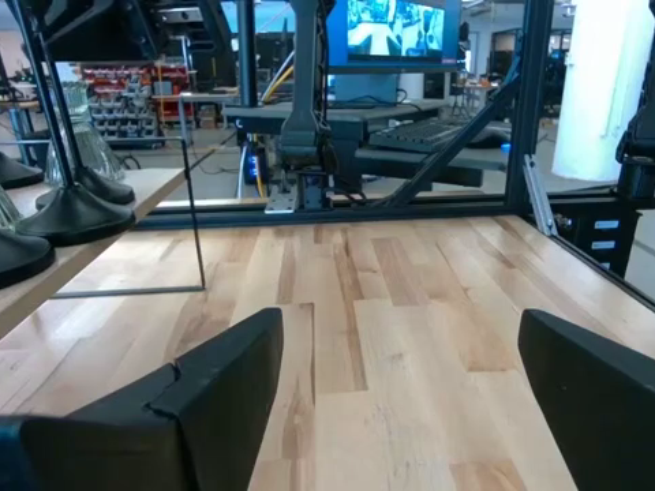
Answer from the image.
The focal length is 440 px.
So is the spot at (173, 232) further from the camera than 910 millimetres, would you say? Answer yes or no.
no
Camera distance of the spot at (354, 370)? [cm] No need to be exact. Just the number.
32
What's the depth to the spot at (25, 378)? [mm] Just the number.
328
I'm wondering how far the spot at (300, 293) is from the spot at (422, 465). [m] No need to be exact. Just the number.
0.20
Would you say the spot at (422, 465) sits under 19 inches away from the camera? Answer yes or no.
yes
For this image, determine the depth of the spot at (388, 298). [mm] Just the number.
401
